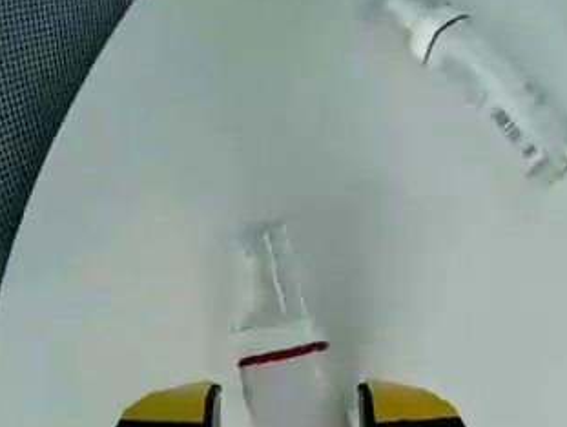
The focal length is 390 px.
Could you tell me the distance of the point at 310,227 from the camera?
151 millimetres

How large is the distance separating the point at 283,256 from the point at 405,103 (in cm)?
9.1

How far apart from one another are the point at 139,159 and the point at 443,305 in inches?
5.62

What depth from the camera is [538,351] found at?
133 mm

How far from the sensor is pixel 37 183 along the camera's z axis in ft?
0.527

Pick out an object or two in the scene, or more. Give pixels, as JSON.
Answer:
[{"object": "red band", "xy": [283, 354]}]

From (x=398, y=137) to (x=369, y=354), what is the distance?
0.093 meters

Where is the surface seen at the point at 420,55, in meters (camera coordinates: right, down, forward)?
(0.065, -0.076, 0.166)

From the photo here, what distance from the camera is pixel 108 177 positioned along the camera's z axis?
0.160m

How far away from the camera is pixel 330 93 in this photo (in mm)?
170

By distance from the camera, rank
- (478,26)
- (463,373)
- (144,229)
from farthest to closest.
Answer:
(478,26)
(144,229)
(463,373)

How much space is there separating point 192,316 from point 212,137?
7.6 cm

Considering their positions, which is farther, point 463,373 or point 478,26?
point 478,26

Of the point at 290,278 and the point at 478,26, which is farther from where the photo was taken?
the point at 478,26

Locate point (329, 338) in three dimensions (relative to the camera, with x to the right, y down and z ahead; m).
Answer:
(0.017, 0.047, 0.138)

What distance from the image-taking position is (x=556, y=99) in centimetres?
17.1

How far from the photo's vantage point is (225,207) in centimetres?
15.5

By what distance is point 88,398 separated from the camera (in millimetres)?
131
